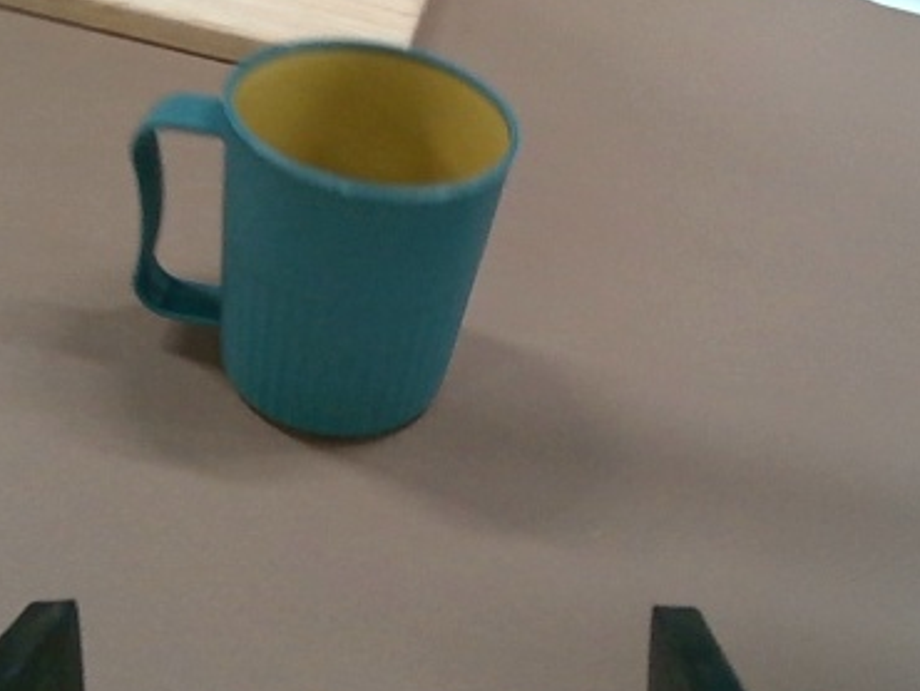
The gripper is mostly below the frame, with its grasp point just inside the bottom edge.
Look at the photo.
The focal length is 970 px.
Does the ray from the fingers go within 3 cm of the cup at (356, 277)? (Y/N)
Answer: N
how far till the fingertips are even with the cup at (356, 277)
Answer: roughly 98 mm
